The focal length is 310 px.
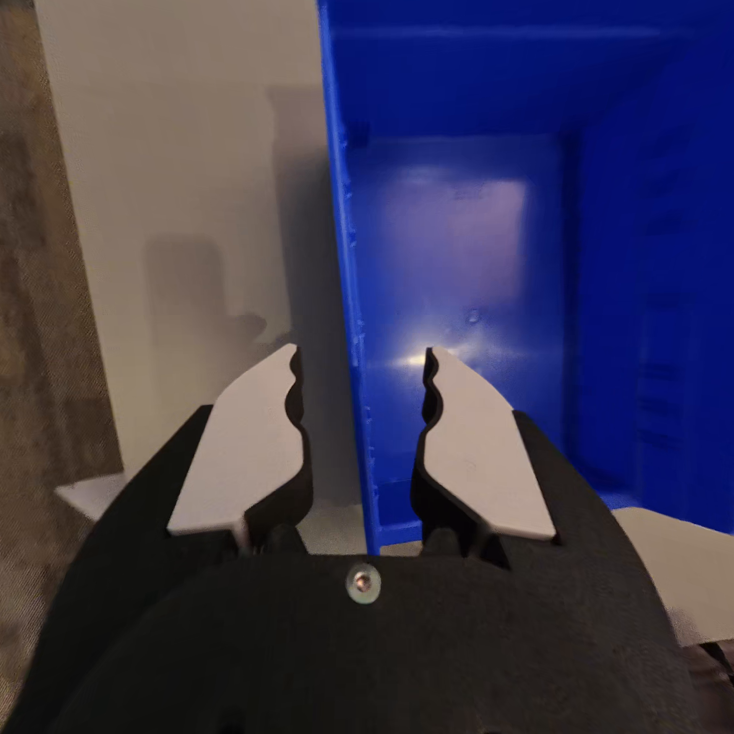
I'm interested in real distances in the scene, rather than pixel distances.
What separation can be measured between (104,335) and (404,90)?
25.4cm

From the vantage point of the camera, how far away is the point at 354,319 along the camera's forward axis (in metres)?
0.14

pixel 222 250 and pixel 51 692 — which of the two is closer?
pixel 51 692

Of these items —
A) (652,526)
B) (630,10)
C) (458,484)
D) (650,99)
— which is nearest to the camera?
(458,484)

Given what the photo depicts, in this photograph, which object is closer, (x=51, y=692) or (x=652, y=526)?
(x=51, y=692)

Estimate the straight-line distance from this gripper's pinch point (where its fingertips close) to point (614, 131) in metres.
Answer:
0.24

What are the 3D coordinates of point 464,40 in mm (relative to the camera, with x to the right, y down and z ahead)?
(49, -163, 154)

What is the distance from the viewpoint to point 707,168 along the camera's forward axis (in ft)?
0.56

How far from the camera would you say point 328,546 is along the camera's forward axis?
259 mm

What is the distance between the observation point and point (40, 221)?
0.83m

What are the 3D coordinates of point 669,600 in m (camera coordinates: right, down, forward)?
(0.300, 0.232, 0.306)

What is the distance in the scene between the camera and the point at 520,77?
179mm

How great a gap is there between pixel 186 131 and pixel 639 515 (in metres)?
0.49

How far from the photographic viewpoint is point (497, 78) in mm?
179

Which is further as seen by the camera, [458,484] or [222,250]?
[222,250]

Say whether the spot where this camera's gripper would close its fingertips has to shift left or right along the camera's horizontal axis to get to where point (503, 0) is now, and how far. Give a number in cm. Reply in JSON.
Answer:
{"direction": "right", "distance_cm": 6.2}

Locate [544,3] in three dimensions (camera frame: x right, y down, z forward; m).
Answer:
(0.081, -0.166, 0.141)

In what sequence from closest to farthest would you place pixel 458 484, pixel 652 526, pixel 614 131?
pixel 458 484, pixel 614 131, pixel 652 526

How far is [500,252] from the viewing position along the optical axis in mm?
242

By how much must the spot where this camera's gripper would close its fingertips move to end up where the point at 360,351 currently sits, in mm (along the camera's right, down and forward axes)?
(-3, -1, 26)

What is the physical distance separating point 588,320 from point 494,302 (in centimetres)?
7.8

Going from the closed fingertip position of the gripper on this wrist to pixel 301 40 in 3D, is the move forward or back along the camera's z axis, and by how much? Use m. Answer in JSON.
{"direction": "forward", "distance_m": 0.064}

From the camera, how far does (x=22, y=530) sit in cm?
93.0

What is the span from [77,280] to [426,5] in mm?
1102

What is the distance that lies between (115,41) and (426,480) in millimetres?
317

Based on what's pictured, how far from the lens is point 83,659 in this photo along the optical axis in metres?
0.04

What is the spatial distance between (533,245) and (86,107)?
12.77 inches
